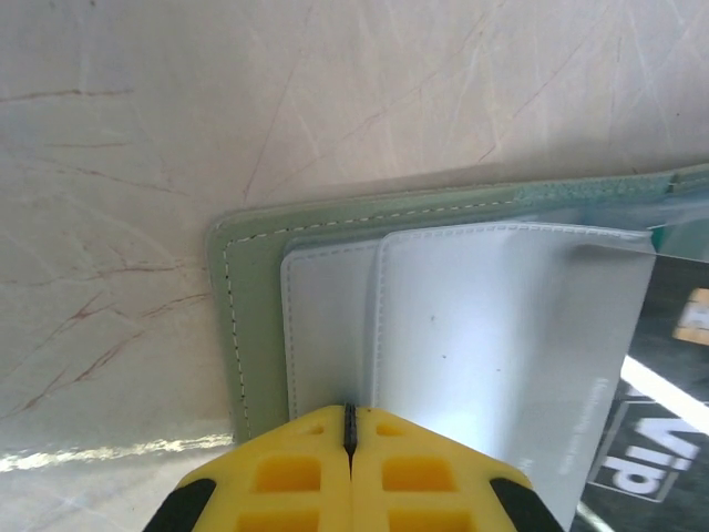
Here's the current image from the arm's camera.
Estimate the camera's range to pixel (589, 457).
A. 125 mm B. 47 mm C. 203 mm D. 76 mm
A.

What's the length of the vector from pixel (589, 457) to pixel (202, 111)?
A. 194 mm B. 135 mm
B.

Check whether the distance from the camera to pixel (663, 253) is below 40 mm.
A. Yes B. No
B.

Which one is more in the foreground, pixel (390, 55) or pixel (555, 470)?
A. pixel (390, 55) B. pixel (555, 470)
A.

Would you say pixel (202, 111) or pixel (109, 505) is farther from the camera?
A. pixel (202, 111) B. pixel (109, 505)
B.

What's the depth of pixel (409, 238) in this frame?
A. 79 mm B. 165 mm
A.

How long would a straight line from pixel (390, 55) to pixel (409, 238) be?
A. 30 mm B. 15 mm
A.

